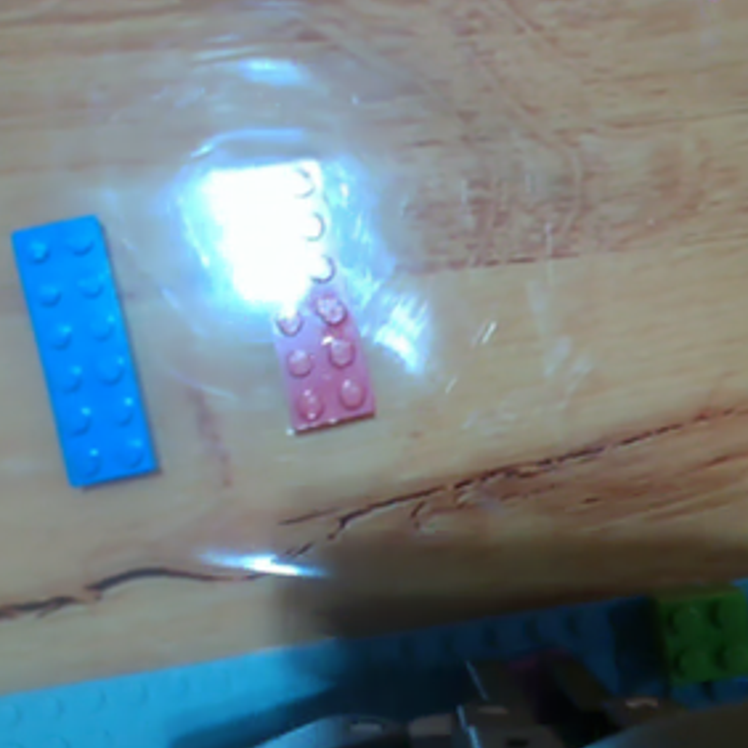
1. Is the width of the blue brick at pixel <96, 401> too great for fingers that open to 3 centimetres? Answer yes or no.
no
2. The camera is staying still. Which way should the blue brick at pixel <96, 401> move so it's centred from side to side in the photo?
right
